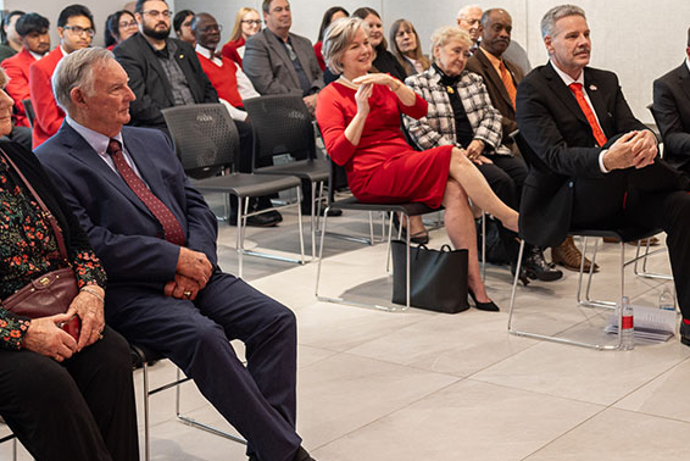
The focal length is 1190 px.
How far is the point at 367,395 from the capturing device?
4.34 m

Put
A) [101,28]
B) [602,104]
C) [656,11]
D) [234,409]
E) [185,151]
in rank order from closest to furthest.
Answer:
[234,409], [602,104], [185,151], [656,11], [101,28]

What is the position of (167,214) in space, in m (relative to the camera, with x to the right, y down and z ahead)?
(-0.54, -0.05, 3.67)

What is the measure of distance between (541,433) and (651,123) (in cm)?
470

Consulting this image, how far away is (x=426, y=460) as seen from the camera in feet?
12.2

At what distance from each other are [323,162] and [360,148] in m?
1.64

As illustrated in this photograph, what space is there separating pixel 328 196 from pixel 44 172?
8.16ft

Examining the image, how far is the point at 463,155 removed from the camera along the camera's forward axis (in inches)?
223

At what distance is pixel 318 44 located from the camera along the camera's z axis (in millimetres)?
8964

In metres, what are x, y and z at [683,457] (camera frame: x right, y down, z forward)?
(1.04, 0.70, 3.60)

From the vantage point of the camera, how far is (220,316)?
3573 mm

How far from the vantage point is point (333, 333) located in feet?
17.1

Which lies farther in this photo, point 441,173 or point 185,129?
point 185,129

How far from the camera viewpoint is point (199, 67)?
7.91m

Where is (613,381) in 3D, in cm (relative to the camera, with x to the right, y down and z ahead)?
(100, 56, 436)

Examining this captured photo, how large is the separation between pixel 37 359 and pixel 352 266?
354 cm

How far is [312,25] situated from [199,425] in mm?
6221

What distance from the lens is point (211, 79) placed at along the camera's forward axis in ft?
27.6

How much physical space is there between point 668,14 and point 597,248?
2.20 metres

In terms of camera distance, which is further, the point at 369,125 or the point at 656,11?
the point at 656,11

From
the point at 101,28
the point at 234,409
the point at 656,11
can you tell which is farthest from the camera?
the point at 101,28

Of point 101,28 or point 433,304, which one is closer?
point 433,304

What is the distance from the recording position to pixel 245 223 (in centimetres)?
778
